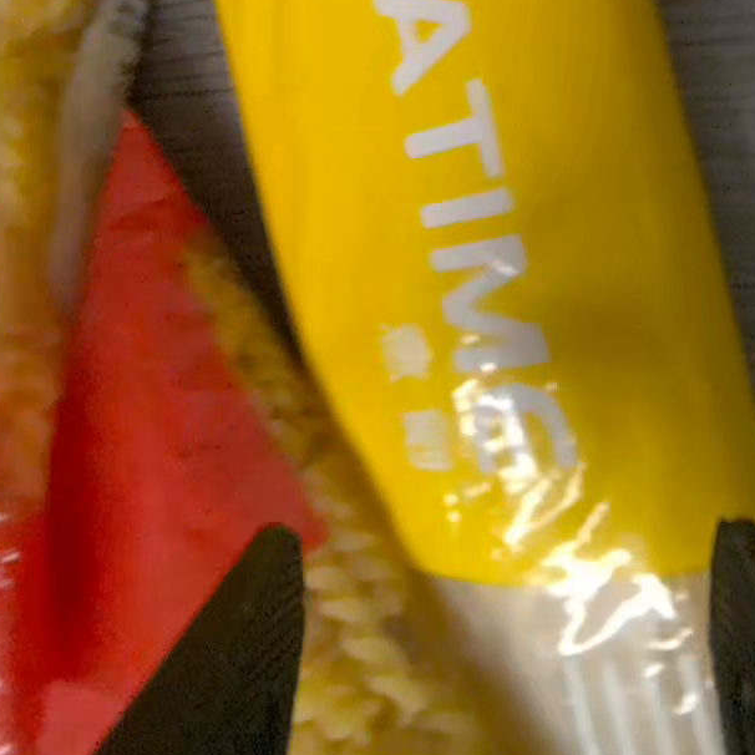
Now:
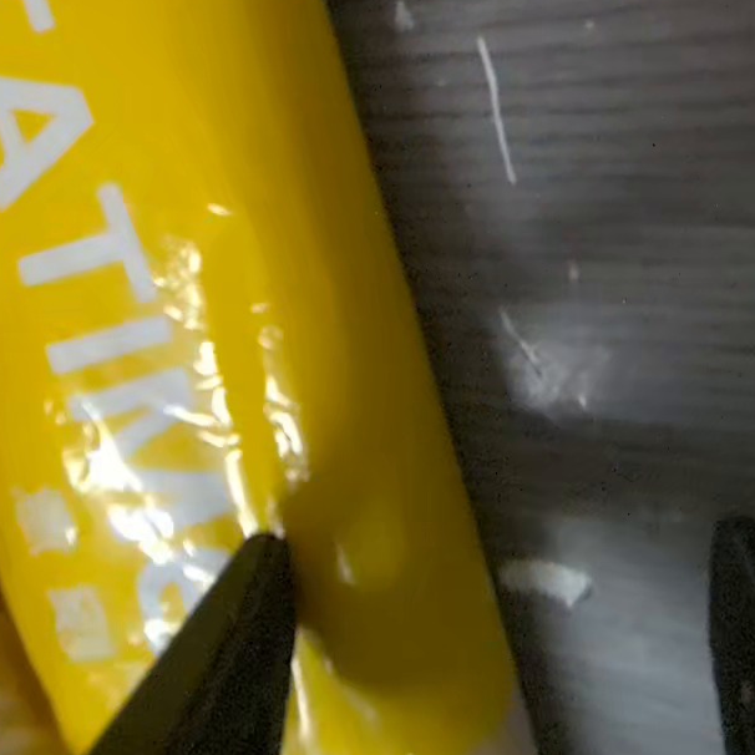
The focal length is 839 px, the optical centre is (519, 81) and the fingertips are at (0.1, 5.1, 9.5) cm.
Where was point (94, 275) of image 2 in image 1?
[458, 153]
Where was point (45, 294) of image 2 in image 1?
[423, 165]
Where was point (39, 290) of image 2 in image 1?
[418, 162]
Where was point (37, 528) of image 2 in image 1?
[398, 358]
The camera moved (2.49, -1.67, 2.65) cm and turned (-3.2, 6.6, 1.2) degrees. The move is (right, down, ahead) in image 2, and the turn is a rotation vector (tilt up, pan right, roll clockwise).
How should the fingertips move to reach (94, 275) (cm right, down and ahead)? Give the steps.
Same point in image 1: (458, 153)
Lens distortion: small
Corrected for the turn = (458, 153) rotated by (3.2, -6.6, -1.2) degrees = (361, 109)
Disparity in x = 361 - 94 = 267 px
Pixels from centre = 361 - 519 = -158 px
Depth = (focal length * move right - pixels from centre * move ahead) / disparity = (839 * 2.49 - (-158) * 2.65) / 267 = (2089.11 - (-418.7)) / 267 = 2507.81 / 267 = 9.4 cm
Right of the camera: about -4.8 cm
Down from the camera: about 2.0 cm
From the fingertips = (right, down, depth) - fingertips = (-4.8, 2.0, 9.4) - (0.1, 5.1, 9.5) = (-4.9, -3.1, -0.1) cm
Would closing now pinch that exact spot? no
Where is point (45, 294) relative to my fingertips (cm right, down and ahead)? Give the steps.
Same point in image 1: (423, 165)
Lens distortion: small
Corrected for the turn = (423, 165) rotated by (3.2, -6.6, -1.2) degrees = (325, 122)
Disparity in x = 325 - 45 = 280 px
Pixels from centre = 325 - 519 = -194 px
Depth = (focal length * move right - pixels from centre * move ahead) / disparity = (839 * 2.49 - (-194) * 2.65) / 280 = (2089.11 - (-514.1)) / 280 = 2603.21 / 280 = 9.3 cm
Right of the camera: about -5.2 cm
Down from the camera: about 2.2 cm
From the fingertips = (right, down, depth) - fingertips = (-5.2, 2.2, 9.3) - (0.1, 5.1, 9.5) = (-5.3, -2.9, -0.2) cm
Would closing now pinch that exact spot? no
